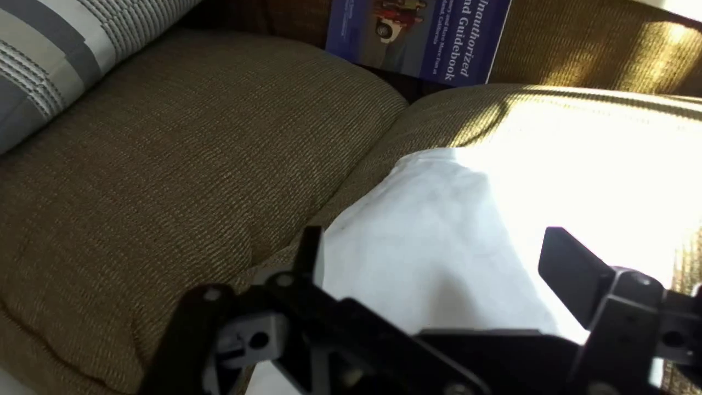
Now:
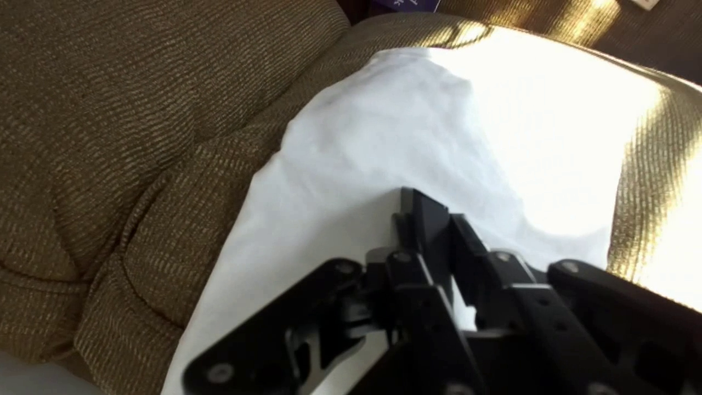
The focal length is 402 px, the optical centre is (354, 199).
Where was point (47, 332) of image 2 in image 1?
out of view
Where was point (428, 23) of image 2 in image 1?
[470, 103]
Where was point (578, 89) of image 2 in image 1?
[633, 163]
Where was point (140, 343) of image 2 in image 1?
out of view
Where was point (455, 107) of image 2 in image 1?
[469, 216]
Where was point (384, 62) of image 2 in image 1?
[400, 172]
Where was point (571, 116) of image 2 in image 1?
[618, 202]
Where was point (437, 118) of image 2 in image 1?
[448, 231]
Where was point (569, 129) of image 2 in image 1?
[613, 222]
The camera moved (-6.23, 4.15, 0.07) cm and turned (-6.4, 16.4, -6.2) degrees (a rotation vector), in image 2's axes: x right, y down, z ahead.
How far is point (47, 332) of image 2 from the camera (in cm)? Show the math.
In image 1: out of view, so can't triangulate
Depth ≈ 25.7 cm
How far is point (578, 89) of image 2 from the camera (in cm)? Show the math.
In image 1: (633, 163)
Lens distortion: small
Corrected for the turn = (633, 163) rotated by (6.4, -16.4, 6.2) degrees = (494, 146)
Disparity in x = 494 - 578 = -84 px
Pixels from centre = 494 - 354 = 140 px
Depth = (focal length · move right - pixels from centre · move ahead) / disparity = (402 · (-6.23) - 140 · 0.07) / (-84) = (-2504.46 - 9.8) / (-84) = -2514.26 / (-84) = 29.9 cm
